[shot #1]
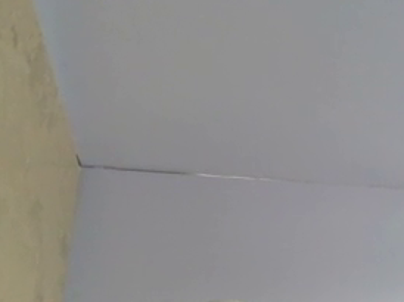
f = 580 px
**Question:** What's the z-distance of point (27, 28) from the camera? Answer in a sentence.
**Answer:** Measured from the camera, point (27, 28) is 63.7 cm away.

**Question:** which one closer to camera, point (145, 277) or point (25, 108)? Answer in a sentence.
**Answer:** For point (145, 277) versus point (25, 108), closer to the camera is point (25, 108).

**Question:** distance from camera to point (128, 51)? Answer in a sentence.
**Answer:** Point (128, 51) sits 76.0 cm from the camera.

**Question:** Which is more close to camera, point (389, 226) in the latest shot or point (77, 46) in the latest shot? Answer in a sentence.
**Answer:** Comparing how far point (389, 226) in the latest shot and point (77, 46) in the latest shot are from the camera, the nearer is point (77, 46) in the latest shot.

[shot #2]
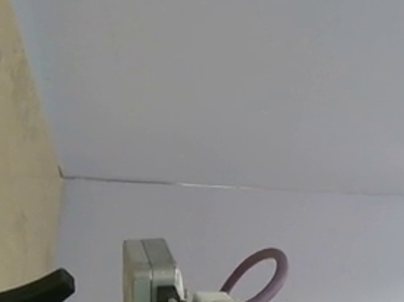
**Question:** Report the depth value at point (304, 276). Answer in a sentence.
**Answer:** The depth of point (304, 276) is 97.6 cm.

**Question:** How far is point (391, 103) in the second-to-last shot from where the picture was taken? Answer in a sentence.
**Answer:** Judging by eye, point (391, 103) in the second-to-last shot is 82.2 cm from the camera.

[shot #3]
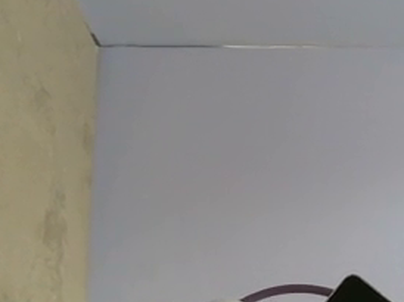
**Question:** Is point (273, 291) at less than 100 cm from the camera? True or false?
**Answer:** True.

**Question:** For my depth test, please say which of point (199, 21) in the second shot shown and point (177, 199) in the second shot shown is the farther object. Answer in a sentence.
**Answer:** Comparing how far point (199, 21) in the second shot shown and point (177, 199) in the second shot shown are from the camera, the farther is point (177, 199) in the second shot shown.

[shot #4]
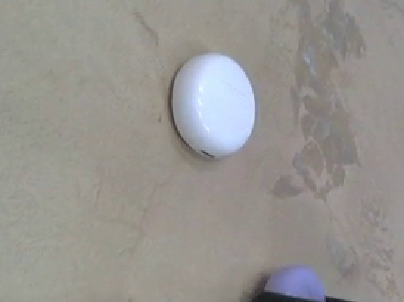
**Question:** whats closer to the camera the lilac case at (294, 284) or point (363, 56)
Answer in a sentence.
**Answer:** Of the lilac case at (294, 284) and point (363, 56), the camera is closer to the lilac case at (294, 284).

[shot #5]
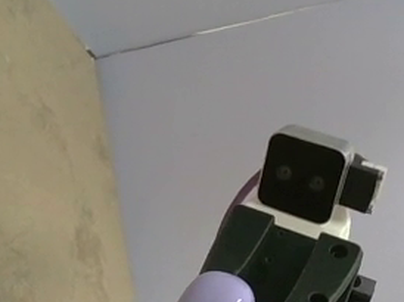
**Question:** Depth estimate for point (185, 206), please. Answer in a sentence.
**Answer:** From the lens, point (185, 206) is about 80.4 cm away.

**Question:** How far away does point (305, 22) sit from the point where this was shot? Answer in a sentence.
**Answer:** Point (305, 22) lies at roughly 87.8 cm from the camera.

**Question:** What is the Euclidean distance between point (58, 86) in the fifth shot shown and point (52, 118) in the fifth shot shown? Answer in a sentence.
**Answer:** The Euclidean distance from point (58, 86) in the fifth shot shown to point (52, 118) in the fifth shot shown measures 6.1 cm.

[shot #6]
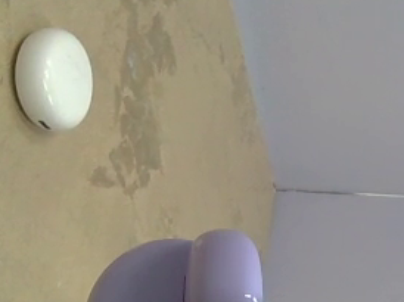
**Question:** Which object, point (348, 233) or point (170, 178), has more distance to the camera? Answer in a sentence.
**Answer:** Between point (348, 233) and point (170, 178), the object deeper in the scene is point (348, 233).

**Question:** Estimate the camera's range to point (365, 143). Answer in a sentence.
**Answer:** Point (365, 143) lies at roughly 88.2 cm from the camera.

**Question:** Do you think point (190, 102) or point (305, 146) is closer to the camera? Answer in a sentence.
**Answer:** The nearer to the camera, of point (190, 102) and point (305, 146), is point (190, 102).

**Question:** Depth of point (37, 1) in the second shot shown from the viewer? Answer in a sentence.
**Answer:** The distance from the camera to point (37, 1) in the second shot shown is 68.2 cm.

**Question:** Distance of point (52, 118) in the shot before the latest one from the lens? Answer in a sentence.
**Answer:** Measured from the camera, point (52, 118) in the shot before the latest one is 62.2 cm away.

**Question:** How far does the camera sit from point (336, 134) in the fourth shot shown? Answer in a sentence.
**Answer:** The picture puts point (336, 134) in the fourth shot shown at a depth of 40.1 cm.

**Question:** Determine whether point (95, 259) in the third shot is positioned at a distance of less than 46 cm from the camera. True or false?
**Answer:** False.

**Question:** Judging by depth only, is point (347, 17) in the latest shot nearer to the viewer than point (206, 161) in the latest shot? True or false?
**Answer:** False.

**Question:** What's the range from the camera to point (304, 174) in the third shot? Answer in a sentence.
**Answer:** The distance between the lens and point (304, 174) in the third shot is 84.4 cm.

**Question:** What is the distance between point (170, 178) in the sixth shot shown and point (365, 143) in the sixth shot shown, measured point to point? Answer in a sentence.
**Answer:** The direct distance between point (170, 178) in the sixth shot shown and point (365, 143) in the sixth shot shown works out to 48.5 cm.

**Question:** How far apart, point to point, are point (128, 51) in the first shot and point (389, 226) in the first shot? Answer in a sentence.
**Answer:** The actual distance between point (128, 51) in the first shot and point (389, 226) in the first shot is close to 55.9 cm.

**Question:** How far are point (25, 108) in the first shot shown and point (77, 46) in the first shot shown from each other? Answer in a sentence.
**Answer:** The distance of point (25, 108) in the first shot shown from point (77, 46) in the first shot shown is about 14.9 cm.

